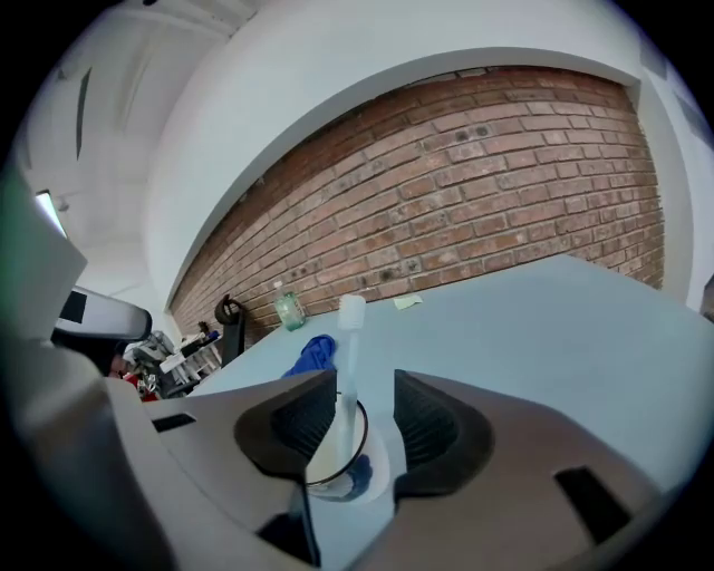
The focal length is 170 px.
**Question:** Pixel (384, 348) — depth (cm)?
**Answer:** 34.4 centimetres.

**Question:** Which is closer to where the photo was taken from, pixel (437, 228) or pixel (331, 271)?
**Answer:** Pixel (437, 228).

**Question:** Report the depth value at pixel (221, 349). Report lengths in cm.
**Answer:** 134.4 centimetres.

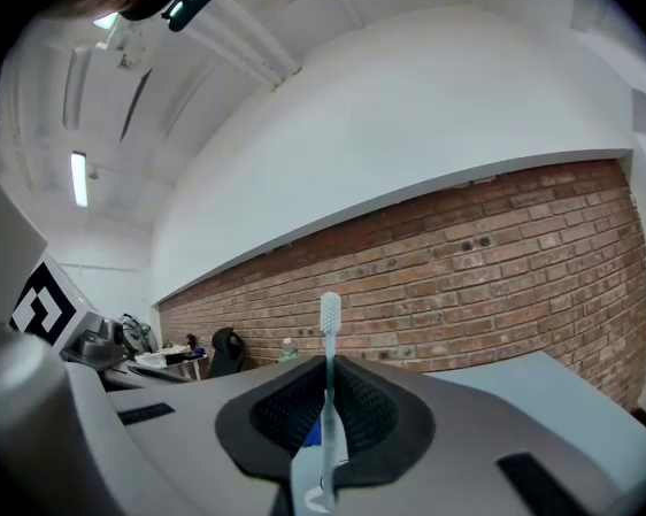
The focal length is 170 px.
**Question:** Pixel (218, 199) — depth (cm)?
**Answer:** 124.7 centimetres.

**Question:** Which is closer to where the photo was taken from, pixel (230, 177) or the pale toothbrush near (329, 399)?
**Answer:** The pale toothbrush near (329, 399).

**Question:** Report the depth value at pixel (344, 162). Report lengths in cm.
**Answer:** 69.2 centimetres.

